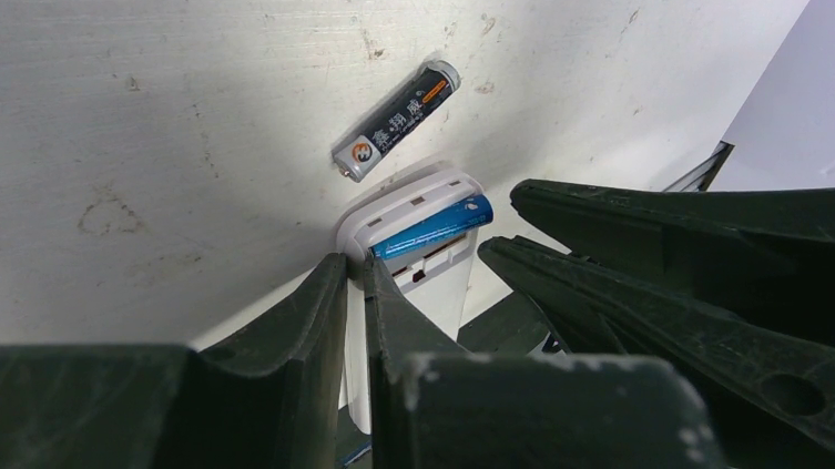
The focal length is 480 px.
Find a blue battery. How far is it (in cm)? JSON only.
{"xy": [464, 216], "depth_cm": 15.9}
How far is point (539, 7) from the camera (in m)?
0.16
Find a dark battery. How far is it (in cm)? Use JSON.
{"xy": [393, 122], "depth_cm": 13.0}
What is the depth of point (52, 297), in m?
0.10
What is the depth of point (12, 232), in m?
0.09
